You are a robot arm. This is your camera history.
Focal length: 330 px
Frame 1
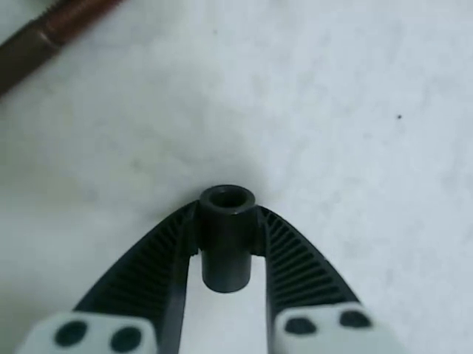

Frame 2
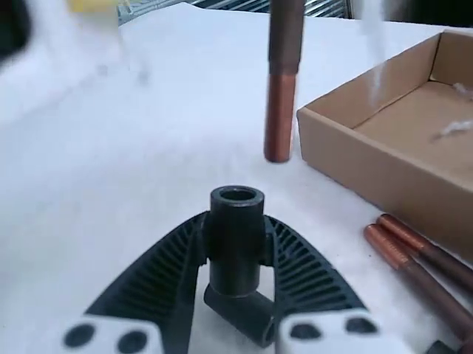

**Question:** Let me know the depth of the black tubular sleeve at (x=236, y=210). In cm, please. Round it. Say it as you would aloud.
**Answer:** twelve centimetres

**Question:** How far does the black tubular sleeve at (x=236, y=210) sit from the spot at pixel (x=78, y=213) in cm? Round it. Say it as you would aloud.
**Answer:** seventeen centimetres

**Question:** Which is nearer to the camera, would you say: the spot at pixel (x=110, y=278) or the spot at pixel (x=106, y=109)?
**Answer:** the spot at pixel (x=110, y=278)

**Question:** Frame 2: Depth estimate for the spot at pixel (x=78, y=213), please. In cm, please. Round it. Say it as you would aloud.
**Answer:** twenty-four centimetres

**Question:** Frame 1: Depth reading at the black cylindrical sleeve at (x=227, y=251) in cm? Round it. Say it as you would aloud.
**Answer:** twelve centimetres

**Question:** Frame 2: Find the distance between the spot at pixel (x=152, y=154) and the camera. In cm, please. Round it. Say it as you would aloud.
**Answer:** twenty-nine centimetres

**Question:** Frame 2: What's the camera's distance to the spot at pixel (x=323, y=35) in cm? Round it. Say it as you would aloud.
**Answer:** forty-seven centimetres

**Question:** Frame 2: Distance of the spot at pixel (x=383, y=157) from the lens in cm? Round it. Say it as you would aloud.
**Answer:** seventeen centimetres

